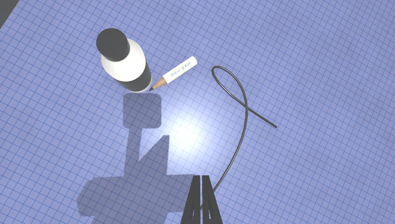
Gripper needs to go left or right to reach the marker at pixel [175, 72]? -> Left
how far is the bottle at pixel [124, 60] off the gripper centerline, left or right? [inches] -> 3.2 inches left
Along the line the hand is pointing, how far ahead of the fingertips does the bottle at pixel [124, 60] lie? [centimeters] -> 14.9 centimeters
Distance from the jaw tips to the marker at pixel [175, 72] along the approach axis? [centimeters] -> 27.1 centimeters
